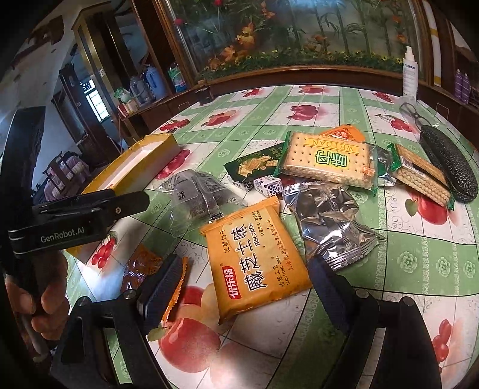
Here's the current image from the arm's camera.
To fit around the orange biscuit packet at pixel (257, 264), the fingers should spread 6.8 centimeters.
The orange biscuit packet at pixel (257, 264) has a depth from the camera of 13.3 centimeters.
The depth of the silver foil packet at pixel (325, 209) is 14.2 centimeters.
